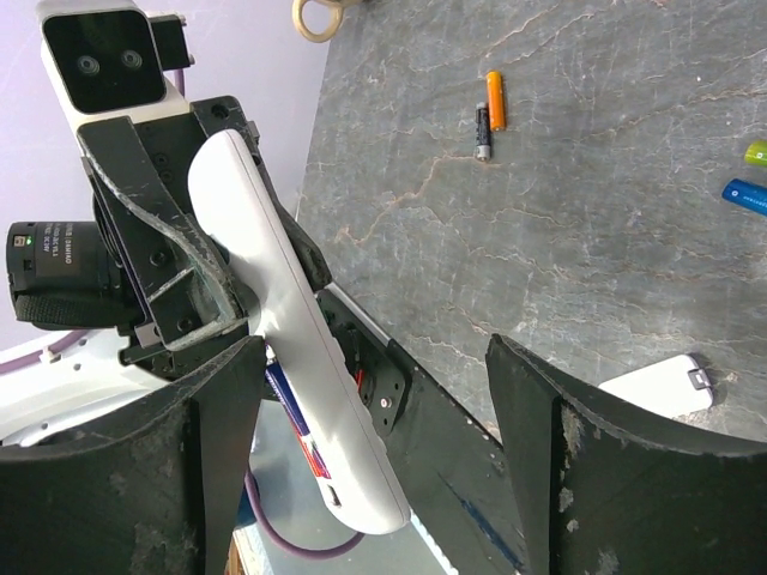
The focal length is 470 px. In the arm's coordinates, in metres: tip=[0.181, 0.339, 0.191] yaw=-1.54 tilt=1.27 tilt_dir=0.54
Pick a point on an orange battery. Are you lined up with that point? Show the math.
Orange battery: at (496, 107)
Spot straight below the gripper: (661, 339)
Error right in the picture ≈ -0.097 m
Error up in the picture ≈ 0.168 m
Picture right, in the arm's axes = (cos(yaw), sin(yaw)) = (cos(-1.54), sin(-1.54)) = (0.031, -1.000)
Picture up, in the arm's axes = (-sin(yaw), cos(yaw)) = (1.000, 0.031)
Move = error right * picture right + error up * picture up = -0.097 * (0.031, -1.000) + 0.168 * (1.000, 0.031) = (0.165, 0.102) m
New position = tip + move = (0.181, 0.339) + (0.165, 0.102) = (0.346, 0.441) m
Length of the move = sqrt(0.165^2 + 0.102^2) = 0.194 m
Lined up (within 0.02 m)? 0.194 >= 0.02, so no
